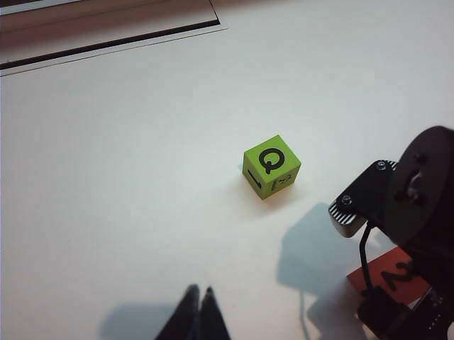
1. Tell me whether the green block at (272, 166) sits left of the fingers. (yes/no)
no
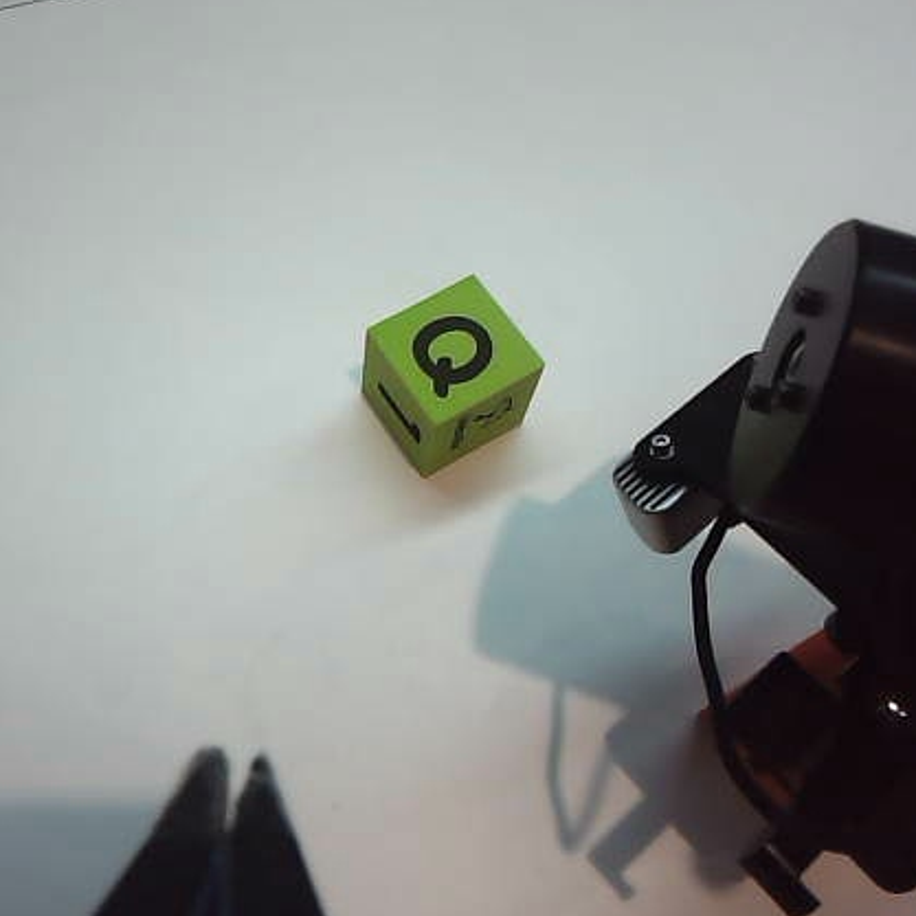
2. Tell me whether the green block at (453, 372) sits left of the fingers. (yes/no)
no
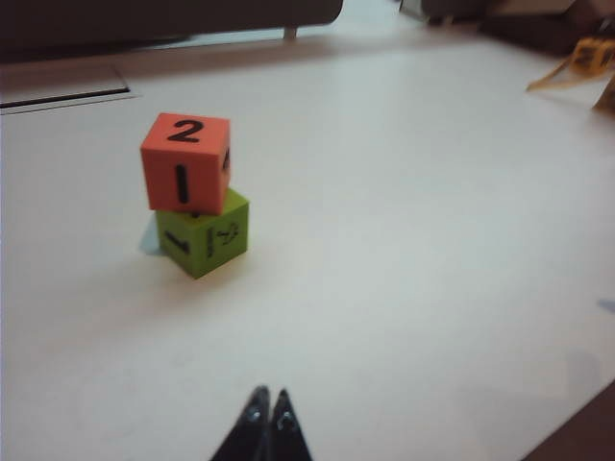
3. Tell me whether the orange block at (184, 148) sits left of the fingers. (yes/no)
yes
